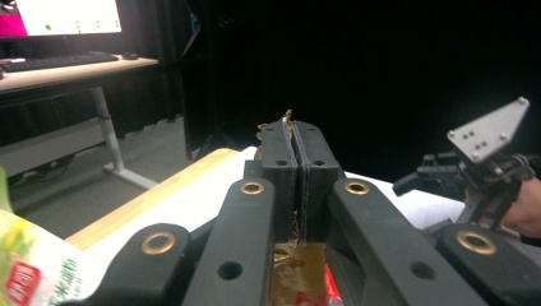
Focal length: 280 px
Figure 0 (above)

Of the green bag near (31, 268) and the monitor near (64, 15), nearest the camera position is the green bag.
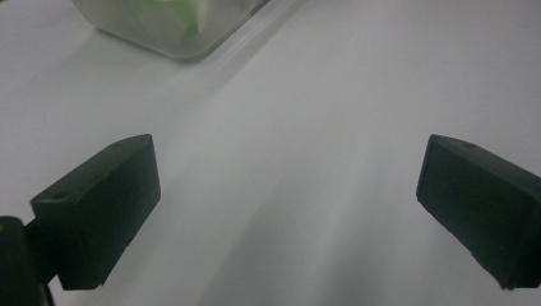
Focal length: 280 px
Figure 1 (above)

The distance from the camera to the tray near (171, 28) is seven inches.
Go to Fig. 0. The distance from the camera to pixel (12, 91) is thirty-three inches.
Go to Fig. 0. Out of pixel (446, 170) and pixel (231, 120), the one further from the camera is pixel (231, 120).
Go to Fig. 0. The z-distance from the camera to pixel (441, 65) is thirty-four inches.
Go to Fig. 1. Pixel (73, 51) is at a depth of nine inches.
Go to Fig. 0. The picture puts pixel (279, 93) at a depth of forty-eight inches.
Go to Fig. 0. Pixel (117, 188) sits sixty-six inches from the camera.
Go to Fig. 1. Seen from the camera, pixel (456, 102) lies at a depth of seven inches.
